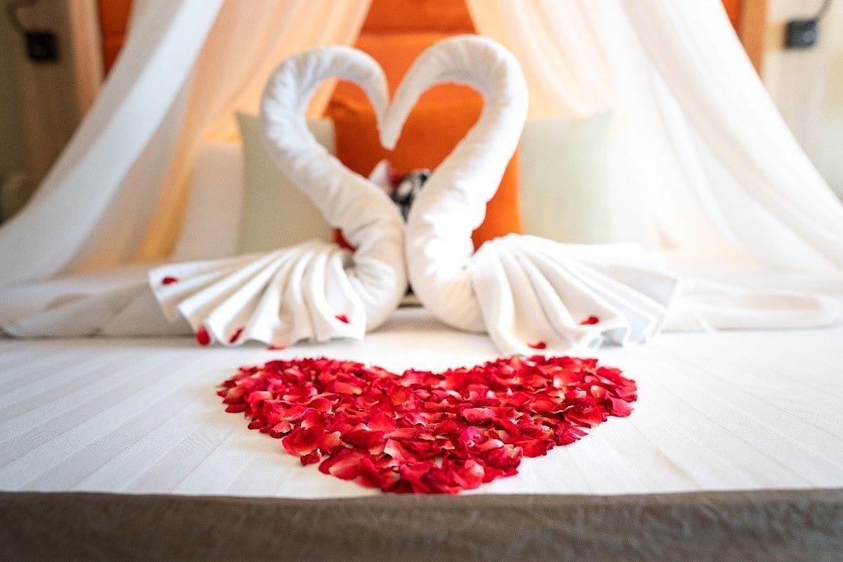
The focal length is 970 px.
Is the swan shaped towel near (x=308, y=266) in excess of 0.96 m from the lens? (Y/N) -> Y
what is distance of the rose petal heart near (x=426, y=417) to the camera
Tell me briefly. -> Looks like 1.21 m.
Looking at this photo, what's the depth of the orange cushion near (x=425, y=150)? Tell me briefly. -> The camera is 2.00 m from the orange cushion near (x=425, y=150).
